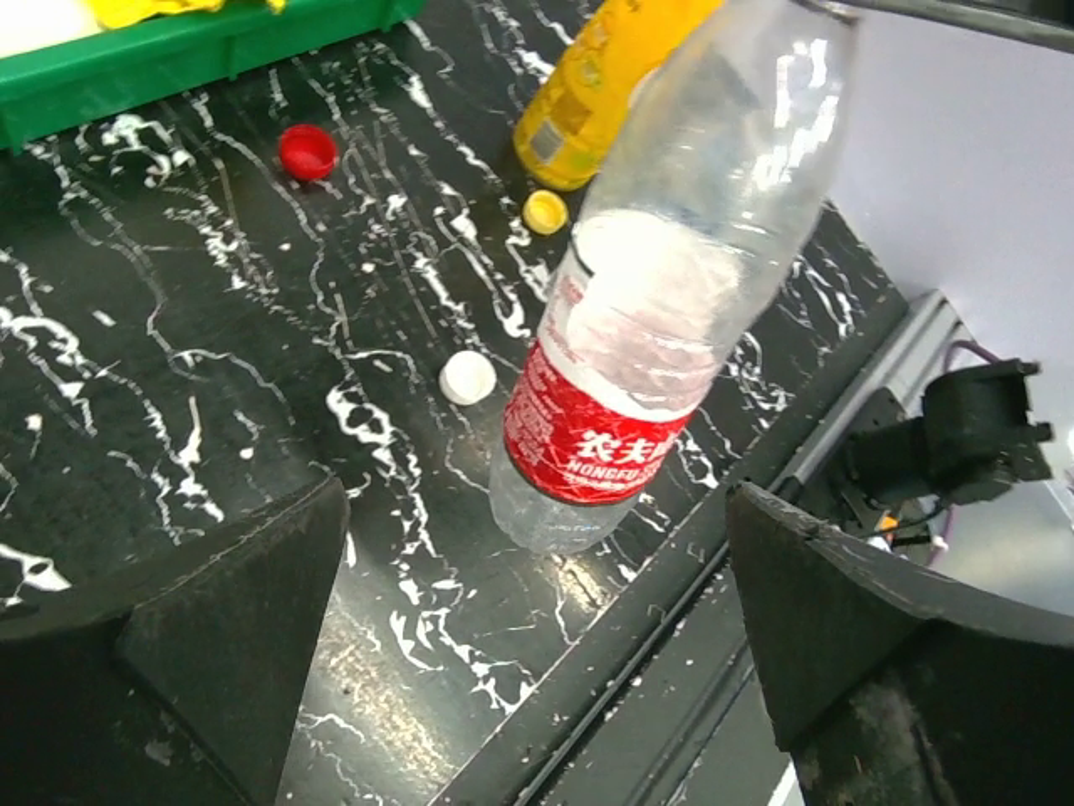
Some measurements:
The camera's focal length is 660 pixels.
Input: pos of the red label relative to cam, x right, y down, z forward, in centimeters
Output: [1.3, 1.4, 21.8]
